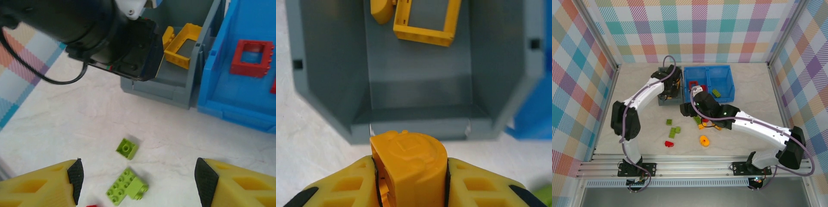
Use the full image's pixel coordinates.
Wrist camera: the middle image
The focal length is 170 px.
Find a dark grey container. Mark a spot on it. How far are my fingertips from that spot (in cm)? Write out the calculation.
Where the fingertips would meet: pixel (412, 168), depth ≈ 9.3 cm
Dark grey container: pixel (418, 118), depth ≈ 16.7 cm
Ahead = object depth − fingertip depth = 16.7 − 9.3 = 7.4 cm
Right of the fingertips ≈ 0.6 cm
Down from the fingertips ≈ -2.1 cm
Distance = √(ahead² + right² + down²) = √(7.4² + 0.6² + (-2.1)²) = 7.7 cm
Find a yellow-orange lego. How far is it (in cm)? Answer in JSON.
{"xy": [407, 157], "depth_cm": 7.2}
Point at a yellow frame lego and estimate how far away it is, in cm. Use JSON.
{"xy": [425, 23], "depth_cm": 20.4}
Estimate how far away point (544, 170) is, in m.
0.209
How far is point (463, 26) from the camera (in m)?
0.201
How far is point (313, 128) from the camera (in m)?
0.234
